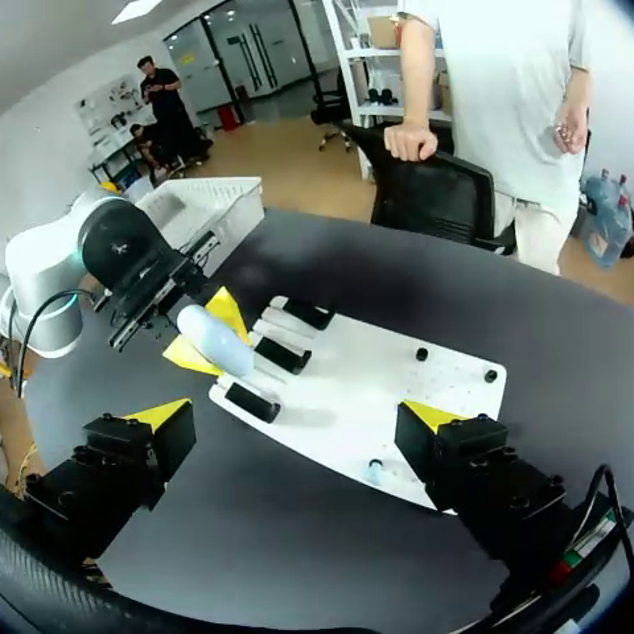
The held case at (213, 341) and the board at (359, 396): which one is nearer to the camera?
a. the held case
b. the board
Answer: a
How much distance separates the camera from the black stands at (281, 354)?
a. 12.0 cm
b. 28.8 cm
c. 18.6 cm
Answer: b
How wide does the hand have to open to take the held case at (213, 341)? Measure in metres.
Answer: 0.022 m
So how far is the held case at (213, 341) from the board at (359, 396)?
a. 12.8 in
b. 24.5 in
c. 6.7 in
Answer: c
